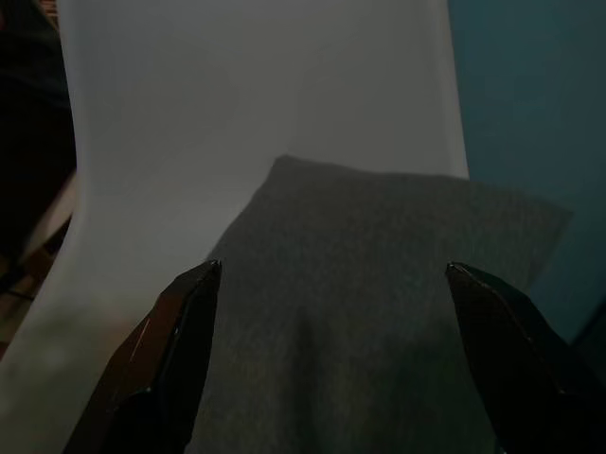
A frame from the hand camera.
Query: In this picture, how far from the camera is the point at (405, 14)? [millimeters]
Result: 353 millimeters
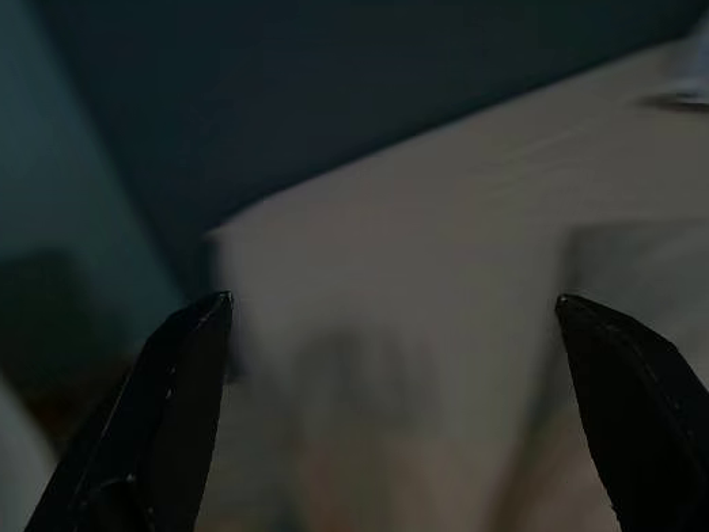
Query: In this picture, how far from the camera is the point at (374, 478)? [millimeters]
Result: 419 millimeters
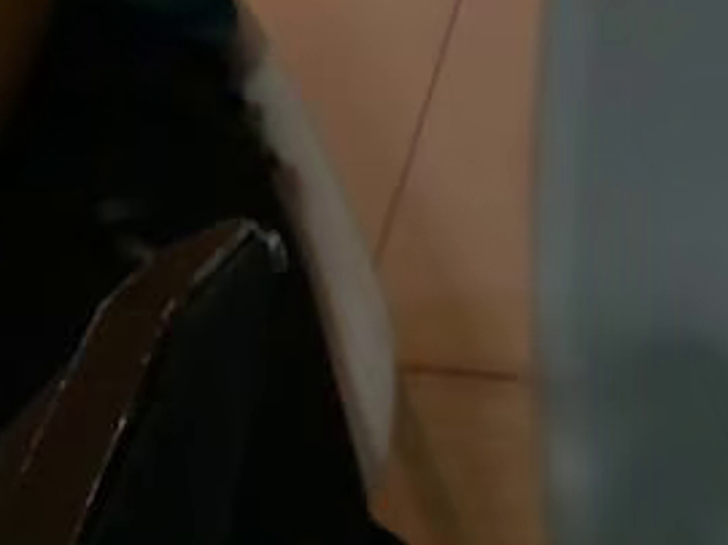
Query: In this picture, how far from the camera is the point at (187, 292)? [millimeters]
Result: 91 millimeters
